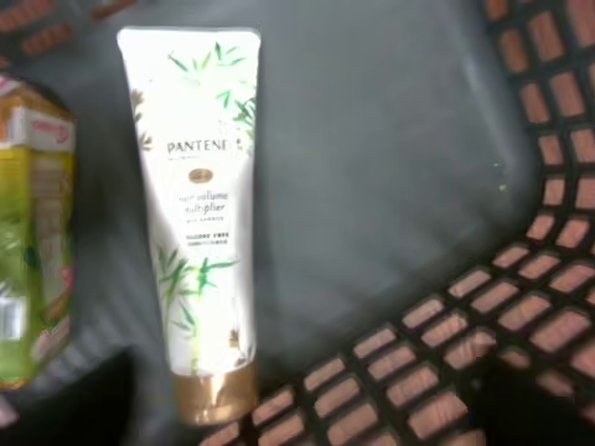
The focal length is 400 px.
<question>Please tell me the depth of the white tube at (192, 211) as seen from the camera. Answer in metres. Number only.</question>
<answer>0.205</answer>
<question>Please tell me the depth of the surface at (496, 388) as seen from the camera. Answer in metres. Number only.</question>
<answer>0.081</answer>
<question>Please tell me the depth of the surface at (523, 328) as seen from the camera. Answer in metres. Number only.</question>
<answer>0.204</answer>
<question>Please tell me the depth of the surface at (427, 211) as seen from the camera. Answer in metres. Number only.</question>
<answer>0.273</answer>
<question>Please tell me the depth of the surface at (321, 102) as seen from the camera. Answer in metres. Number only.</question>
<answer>0.253</answer>
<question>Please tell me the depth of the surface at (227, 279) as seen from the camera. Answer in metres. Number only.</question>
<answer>0.214</answer>
